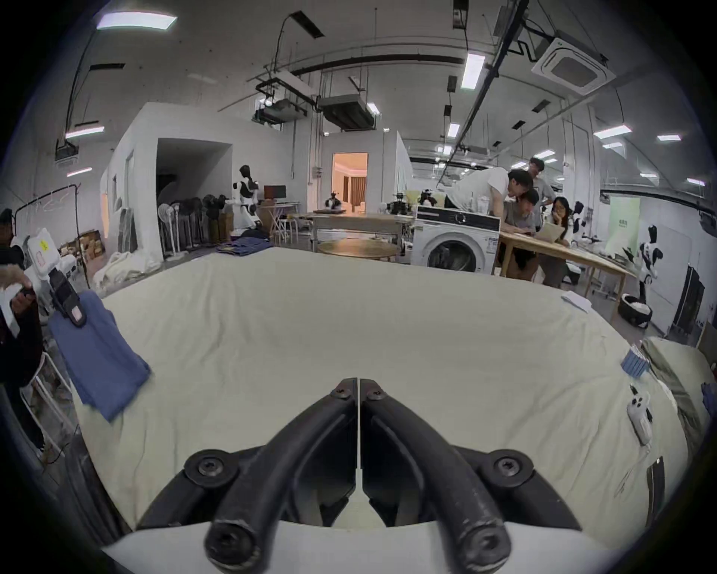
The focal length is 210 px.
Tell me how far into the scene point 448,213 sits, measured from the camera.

I'd say 1.24 m.

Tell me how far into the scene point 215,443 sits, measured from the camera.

I'd say 0.18 m.

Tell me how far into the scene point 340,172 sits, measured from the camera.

I'd say 6.12 m.

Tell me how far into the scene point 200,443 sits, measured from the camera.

I'd say 0.17 m.

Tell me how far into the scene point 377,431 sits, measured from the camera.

I'd say 0.07 m.

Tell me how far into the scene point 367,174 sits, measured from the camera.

I'd say 5.72 m.

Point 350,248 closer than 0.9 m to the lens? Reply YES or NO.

NO

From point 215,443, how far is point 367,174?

About 6.58 m apart.

